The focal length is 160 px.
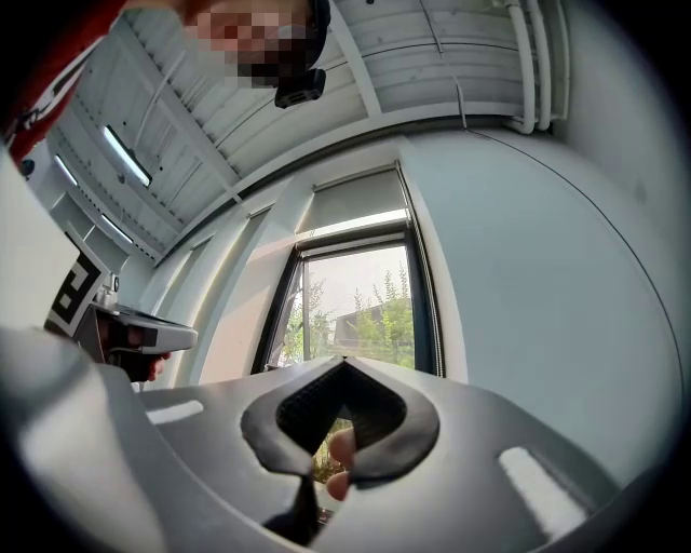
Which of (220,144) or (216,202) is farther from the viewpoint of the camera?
(216,202)

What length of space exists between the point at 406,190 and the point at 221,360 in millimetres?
1271

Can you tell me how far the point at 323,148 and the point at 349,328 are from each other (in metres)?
1.492

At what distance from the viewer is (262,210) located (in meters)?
1.573

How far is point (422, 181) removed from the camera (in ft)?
1.828

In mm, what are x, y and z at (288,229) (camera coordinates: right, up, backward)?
(-358, 304, -1005)

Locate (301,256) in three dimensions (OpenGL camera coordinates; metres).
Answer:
(-0.279, 0.132, -1.051)

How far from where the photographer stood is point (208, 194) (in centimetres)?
173.9

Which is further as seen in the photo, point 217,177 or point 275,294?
point 217,177

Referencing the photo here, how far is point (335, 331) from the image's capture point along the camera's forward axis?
945 mm

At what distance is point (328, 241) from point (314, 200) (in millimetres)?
548

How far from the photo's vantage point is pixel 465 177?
490 millimetres

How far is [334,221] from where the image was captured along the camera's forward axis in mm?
982

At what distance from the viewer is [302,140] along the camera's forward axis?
124.4 cm

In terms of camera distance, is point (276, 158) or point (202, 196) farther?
point (202, 196)

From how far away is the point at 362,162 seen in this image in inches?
44.43

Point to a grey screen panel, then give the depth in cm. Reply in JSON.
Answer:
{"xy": [363, 200], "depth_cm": 101.2}

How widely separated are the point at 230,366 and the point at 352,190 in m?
1.285
